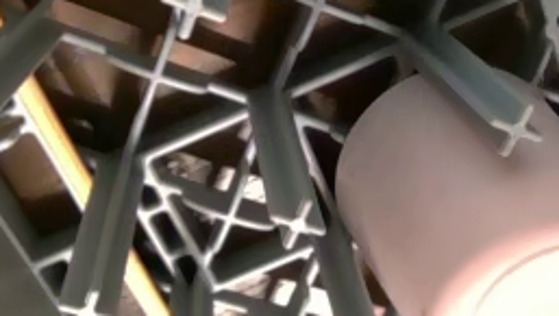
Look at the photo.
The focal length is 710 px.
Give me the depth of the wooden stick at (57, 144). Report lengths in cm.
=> 22.4 centimetres
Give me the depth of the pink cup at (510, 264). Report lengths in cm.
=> 15.0 centimetres
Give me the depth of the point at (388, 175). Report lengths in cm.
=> 19.2 centimetres
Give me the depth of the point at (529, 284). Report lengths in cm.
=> 15.1 centimetres
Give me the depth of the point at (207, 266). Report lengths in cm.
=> 25.0 centimetres
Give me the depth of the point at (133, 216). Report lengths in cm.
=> 20.7 centimetres
